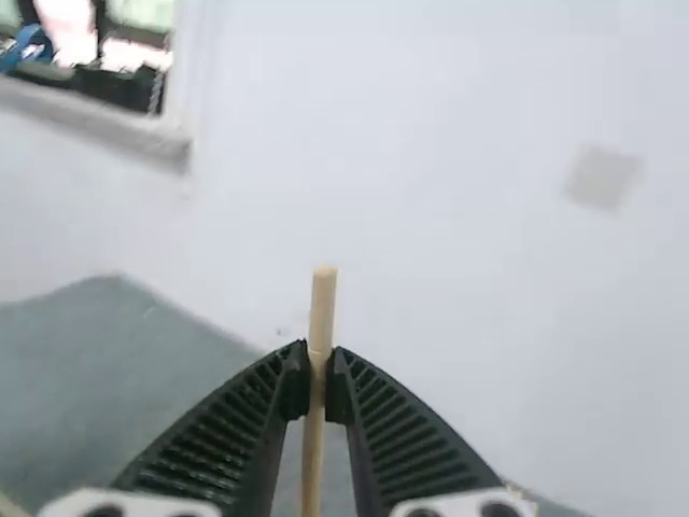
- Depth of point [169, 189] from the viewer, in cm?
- 70.3 centimetres
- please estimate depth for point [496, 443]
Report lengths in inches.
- 23.1 inches
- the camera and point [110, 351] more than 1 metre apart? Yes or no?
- No
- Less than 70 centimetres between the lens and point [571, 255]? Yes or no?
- Yes
